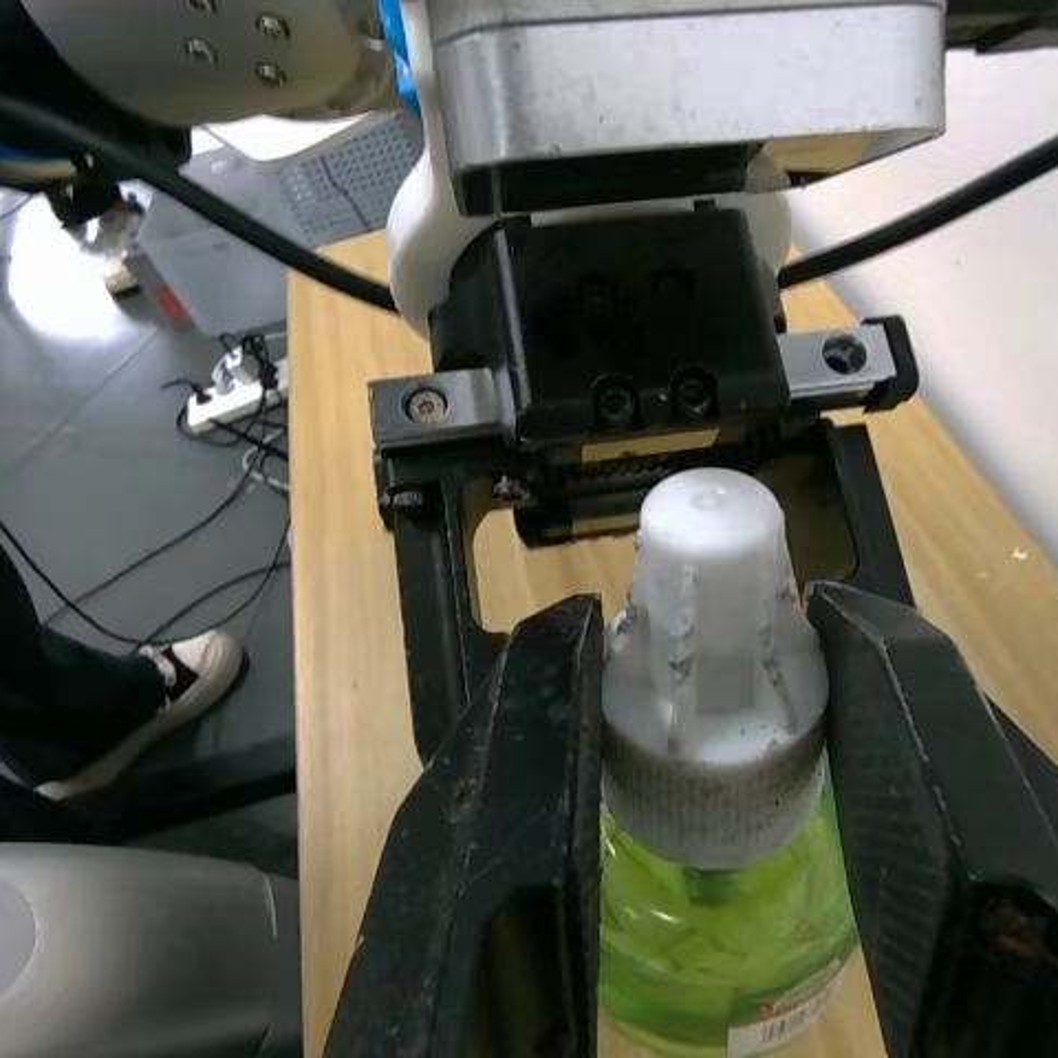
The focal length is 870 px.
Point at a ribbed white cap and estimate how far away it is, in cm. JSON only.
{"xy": [713, 671], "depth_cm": 8.5}
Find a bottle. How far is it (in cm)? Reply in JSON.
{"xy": [728, 937], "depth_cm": 11.1}
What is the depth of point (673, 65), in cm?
7.5
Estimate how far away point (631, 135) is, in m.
0.077
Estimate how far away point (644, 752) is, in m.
0.087
